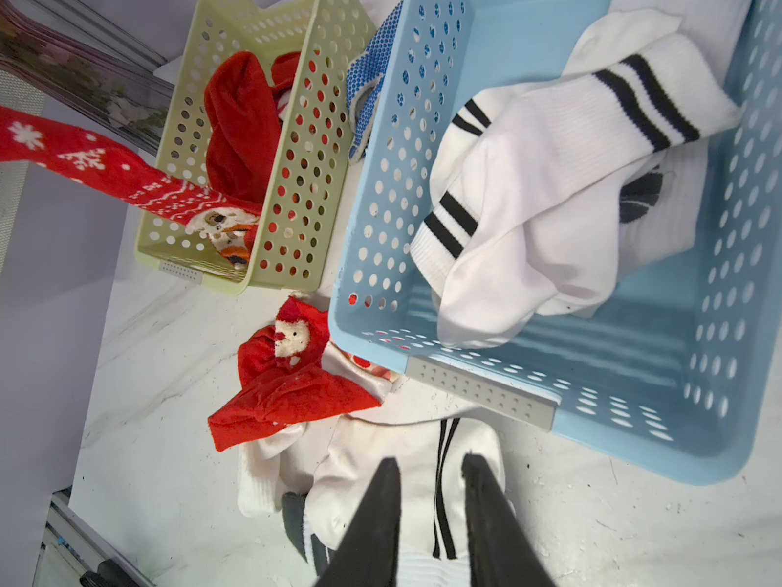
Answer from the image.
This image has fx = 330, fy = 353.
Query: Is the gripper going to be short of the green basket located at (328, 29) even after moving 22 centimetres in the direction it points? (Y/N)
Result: Y
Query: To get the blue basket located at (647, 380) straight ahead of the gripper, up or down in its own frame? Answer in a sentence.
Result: In the gripper frame, the vertical direction toward the blue basket located at (647, 380) is down.
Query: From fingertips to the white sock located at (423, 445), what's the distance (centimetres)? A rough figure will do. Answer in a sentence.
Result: The Euclidean distance from the gripper fingertips to the white sock located at (423, 445) is 18 centimetres.
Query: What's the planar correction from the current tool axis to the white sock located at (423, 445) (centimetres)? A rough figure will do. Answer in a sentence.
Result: To line the gripper up with the white sock located at (423, 445) in its own frame, it should move 1 centimetre left and 13 centimetres down.
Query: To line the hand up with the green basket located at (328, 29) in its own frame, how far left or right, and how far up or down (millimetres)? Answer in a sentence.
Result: Aligning the claw with the green basket located at (328, 29) in the gripper frame takes 90 millimetres left and 147 millimetres up.
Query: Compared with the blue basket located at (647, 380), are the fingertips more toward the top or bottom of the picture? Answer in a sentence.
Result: The fingertips are nearer the bottom of the picture than the blue basket located at (647, 380).
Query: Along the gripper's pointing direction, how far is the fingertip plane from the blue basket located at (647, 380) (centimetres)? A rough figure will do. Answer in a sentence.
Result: The axial distance from the jaws to the blue basket located at (647, 380) is 9 centimetres.
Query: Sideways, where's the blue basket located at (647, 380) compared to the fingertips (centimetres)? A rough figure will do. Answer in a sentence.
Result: The side-to-side move that centers the gripper on the blue basket located at (647, 380) is 13 centimetres right.
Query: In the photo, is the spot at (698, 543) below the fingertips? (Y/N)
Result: Y.
